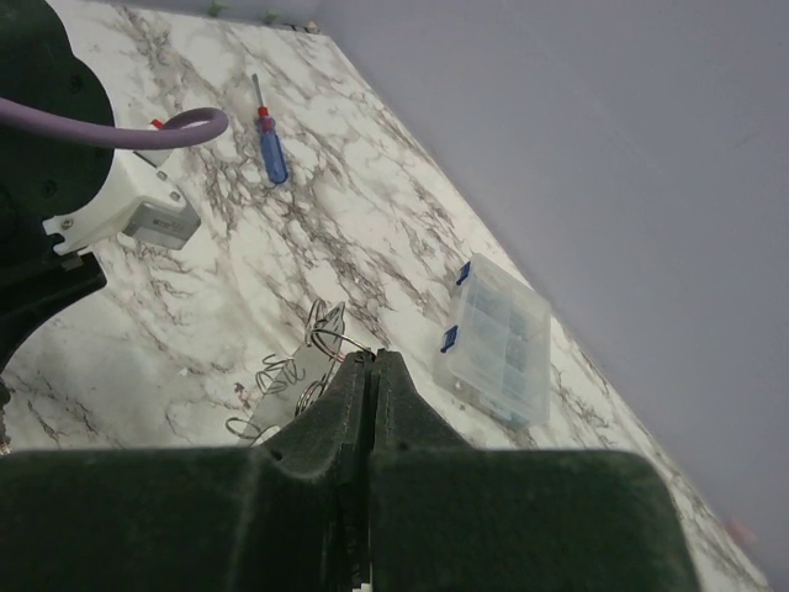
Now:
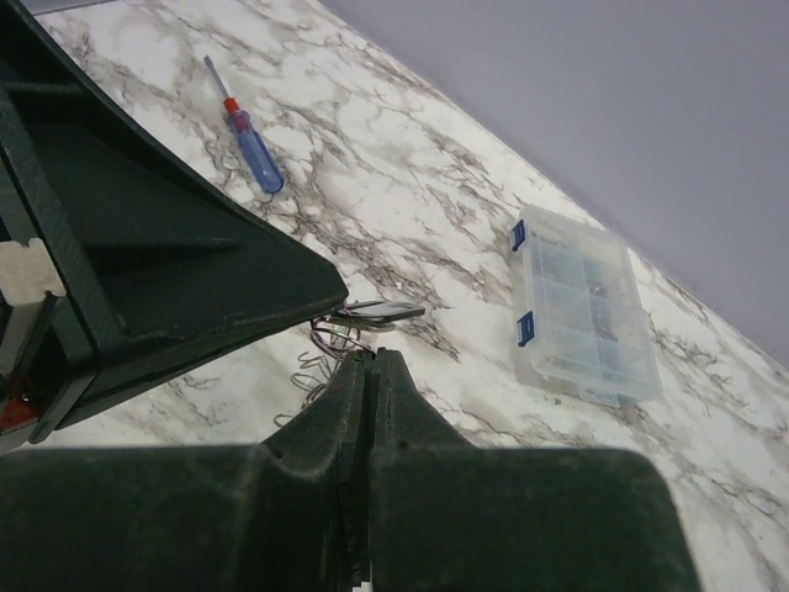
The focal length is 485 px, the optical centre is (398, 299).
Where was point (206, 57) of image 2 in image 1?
[254, 74]
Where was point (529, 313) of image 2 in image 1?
[454, 327]
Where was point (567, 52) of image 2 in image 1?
[535, 150]
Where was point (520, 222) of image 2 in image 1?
[468, 263]
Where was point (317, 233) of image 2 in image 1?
[302, 222]
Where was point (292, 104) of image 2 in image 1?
[311, 128]
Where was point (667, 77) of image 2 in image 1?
[604, 186]
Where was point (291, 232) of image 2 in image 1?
[282, 214]
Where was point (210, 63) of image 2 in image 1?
[256, 79]
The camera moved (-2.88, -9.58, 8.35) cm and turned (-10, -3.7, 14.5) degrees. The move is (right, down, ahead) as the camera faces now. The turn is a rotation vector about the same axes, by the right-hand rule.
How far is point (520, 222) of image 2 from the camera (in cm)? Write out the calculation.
Match in image 1: (468, 263)
Lens distortion: small
Without the rotation = (468, 263) rotated by (10, 3.7, -14.5) degrees = (480, 154)
Parallax in y = 154 - 222 = -68 px
Pixels from centre = 154 - 299 = -145 px
Depth = (focal length * move down - pixels from centre * move ahead) / parallax = (485 * (-9.58) - (-145) * 8.35) / (-68) = (-4646.3 - (-1210.75)) / (-68) = -3435.55 / (-68) = 50.5 cm
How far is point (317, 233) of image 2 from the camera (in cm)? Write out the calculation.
Match in image 1: (302, 222)
Lens distortion: small
Without the rotation = (302, 222) rotated by (10, 3.7, -14.5) degrees = (303, 158)
Parallax in y = 158 - 233 = -75 px
Pixels from centre = 158 - 299 = -141 px
Depth = (focal length * move down - pixels from centre * move ahead) / parallax = (485 * (-9.58) - (-141) * 8.35) / (-75) = (-4646.3 - (-1177.35)) / (-75) = -3468.95 / (-75) = 46.3 cm
